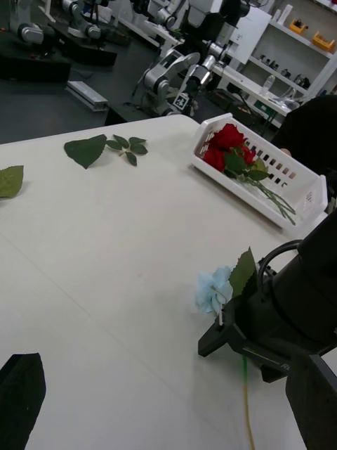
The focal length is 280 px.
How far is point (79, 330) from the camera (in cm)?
31.5
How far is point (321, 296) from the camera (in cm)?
23.9
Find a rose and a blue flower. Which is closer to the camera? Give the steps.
Rose: pixel (213, 157), depth ≈ 72.6 cm
Blue flower: pixel (205, 296), depth ≈ 41.9 cm
Comparison: 41.9 < 72.6
Closer to the camera: blue flower
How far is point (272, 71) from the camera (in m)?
4.984
